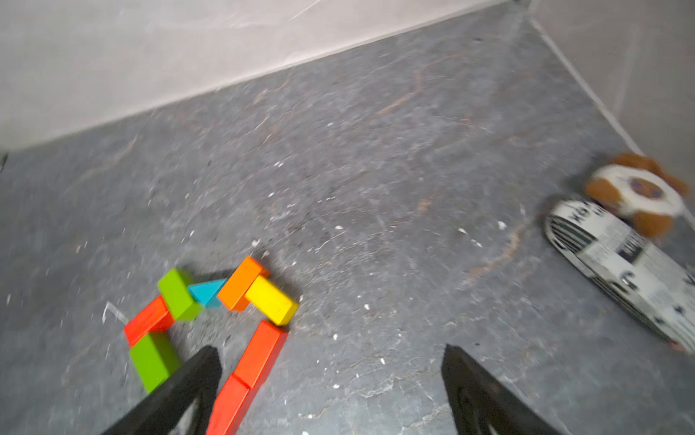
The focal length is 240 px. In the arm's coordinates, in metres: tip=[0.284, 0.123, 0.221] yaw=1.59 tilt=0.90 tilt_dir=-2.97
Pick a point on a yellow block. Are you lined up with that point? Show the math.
Yellow block: at (266, 296)
Going straight down, the gripper lands at: (370, 343)
Error right in the image ≈ -0.123 m
Error up in the image ≈ 0.047 m
Image right, in the arm's axes = (cos(yaw), sin(yaw)) = (cos(1.59), sin(1.59)) = (-0.019, 1.000)
Image up, in the arm's axes = (-sin(yaw), cos(yaw)) = (-1.000, -0.019)
Move = error right * image right + error up * image up = -0.123 * (-0.019, 1.000) + 0.047 * (-1.000, -0.019) = (-0.045, -0.124) m
Goal = tip + move = (0.284, 0.123) + (-0.045, -0.124) = (0.239, -0.001) m
Distance to move = sqrt((-0.045)^2 + (-0.124)^2) = 0.132 m
Lined up (within 0.02 m)? 0.132 >= 0.02, so no
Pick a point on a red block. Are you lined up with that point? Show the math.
Red block: at (261, 352)
Going straight down, the gripper lands at: (370, 343)
Error right in the image ≈ -0.120 m
Error up in the image ≈ -0.010 m
Image right, in the arm's axes = (cos(yaw), sin(yaw)) = (cos(1.59), sin(1.59)) = (-0.019, 1.000)
Image up, in the arm's axes = (-sin(yaw), cos(yaw)) = (-1.000, -0.019)
Move = error right * image right + error up * image up = -0.120 * (-0.019, 1.000) + (-0.010) * (-1.000, -0.019) = (0.012, -0.120) m
Goal = tip + move = (0.284, 0.123) + (0.012, -0.120) = (0.296, 0.003) m
Distance to move = sqrt(0.012^2 + (-0.120)^2) = 0.121 m
Lined up (within 0.02 m)? 0.121 >= 0.02, so no
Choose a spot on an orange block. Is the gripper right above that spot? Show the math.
Orange block: at (232, 292)
Going straight down, the gripper lands at: (370, 343)
Error right in the image ≈ -0.168 m
Error up in the image ≈ 0.052 m
Image right, in the arm's axes = (cos(yaw), sin(yaw)) = (cos(1.59), sin(1.59)) = (-0.019, 1.000)
Image up, in the arm's axes = (-sin(yaw), cos(yaw)) = (-1.000, -0.019)
Move = error right * image right + error up * image up = -0.168 * (-0.019, 1.000) + 0.052 * (-1.000, -0.019) = (-0.049, -0.169) m
Goal = tip + move = (0.284, 0.123) + (-0.049, -0.169) = (0.235, -0.046) m
Distance to move = sqrt((-0.049)^2 + (-0.169)^2) = 0.176 m
Lined up (within 0.02 m)? 0.176 >= 0.02, so no
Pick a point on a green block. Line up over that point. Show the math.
Green block: at (155, 358)
Going straight down, the gripper lands at: (370, 343)
Error right in the image ≈ -0.257 m
Error up in the image ≈ -0.019 m
Image right, in the arm's axes = (cos(yaw), sin(yaw)) = (cos(1.59), sin(1.59)) = (-0.019, 1.000)
Image up, in the arm's axes = (-sin(yaw), cos(yaw)) = (-1.000, -0.019)
Move = error right * image right + error up * image up = -0.257 * (-0.019, 1.000) + (-0.019) * (-1.000, -0.019) = (0.024, -0.257) m
Goal = tip + move = (0.284, 0.123) + (0.024, -0.257) = (0.308, -0.134) m
Distance to move = sqrt(0.024^2 + (-0.257)^2) = 0.258 m
Lined up before the move (within 0.02 m)? 0.258 >= 0.02, so no
